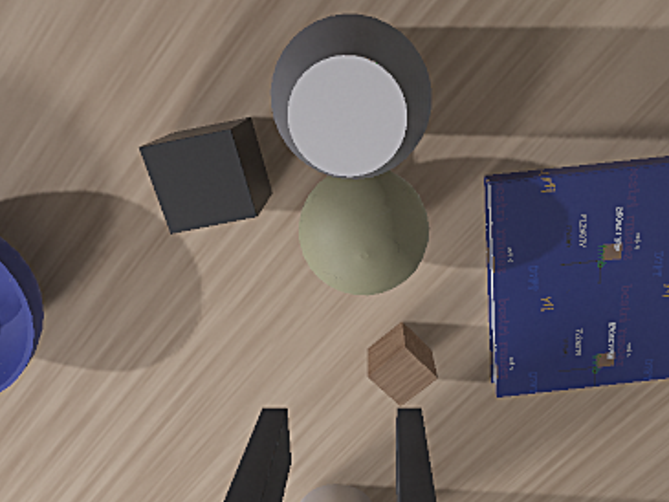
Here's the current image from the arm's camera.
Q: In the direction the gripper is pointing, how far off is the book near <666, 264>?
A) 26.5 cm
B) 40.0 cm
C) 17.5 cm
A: C) 17.5 cm
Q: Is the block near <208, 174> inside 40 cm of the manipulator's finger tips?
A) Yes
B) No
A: A) Yes
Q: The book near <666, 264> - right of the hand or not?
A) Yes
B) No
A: A) Yes
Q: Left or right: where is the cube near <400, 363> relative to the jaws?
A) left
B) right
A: B) right
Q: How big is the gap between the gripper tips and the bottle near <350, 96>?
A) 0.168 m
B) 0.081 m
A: B) 0.081 m
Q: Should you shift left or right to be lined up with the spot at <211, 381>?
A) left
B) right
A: A) left
